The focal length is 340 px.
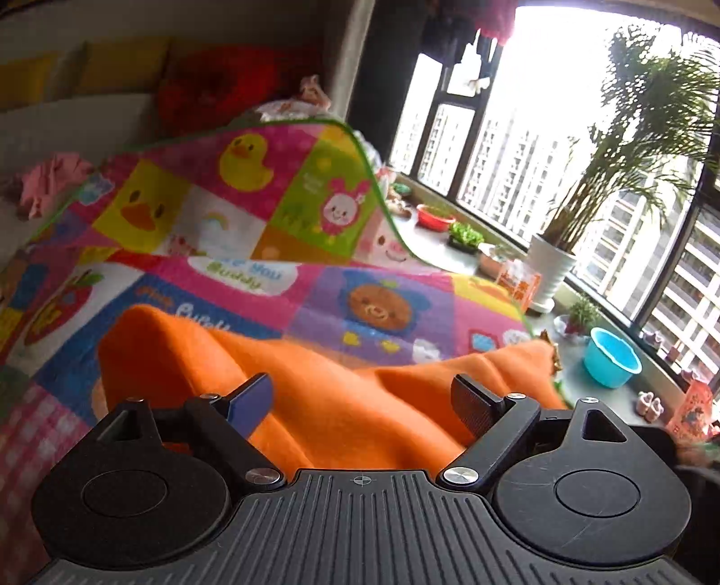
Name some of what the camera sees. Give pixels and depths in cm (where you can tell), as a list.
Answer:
- colourful cartoon play mat (252, 197): 59.6 cm
- blue bowl (611, 360): 122.7 cm
- pink cloth (49, 180)
- orange fleece garment (324, 396)

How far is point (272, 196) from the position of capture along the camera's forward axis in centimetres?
60.6

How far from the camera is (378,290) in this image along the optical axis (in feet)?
1.461

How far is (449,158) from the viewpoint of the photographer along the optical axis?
9.510 ft

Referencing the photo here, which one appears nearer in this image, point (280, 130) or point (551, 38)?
point (280, 130)

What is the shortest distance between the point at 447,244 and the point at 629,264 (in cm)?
134.2

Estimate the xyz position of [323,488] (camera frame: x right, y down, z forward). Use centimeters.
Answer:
(-0.7, 3.7, 5.8)

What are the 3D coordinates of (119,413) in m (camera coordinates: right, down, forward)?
(-0.069, 0.034, 0.075)

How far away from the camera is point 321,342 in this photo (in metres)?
0.346

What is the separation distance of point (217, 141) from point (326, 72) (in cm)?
51.8

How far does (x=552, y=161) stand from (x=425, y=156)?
1426 mm

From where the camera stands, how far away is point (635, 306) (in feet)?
5.097

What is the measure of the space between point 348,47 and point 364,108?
25.8 centimetres

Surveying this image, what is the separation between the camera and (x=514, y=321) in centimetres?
48.8

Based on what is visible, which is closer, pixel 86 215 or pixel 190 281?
pixel 190 281

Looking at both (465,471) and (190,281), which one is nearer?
(465,471)

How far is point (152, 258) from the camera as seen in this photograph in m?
0.370

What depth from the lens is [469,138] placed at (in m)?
2.596
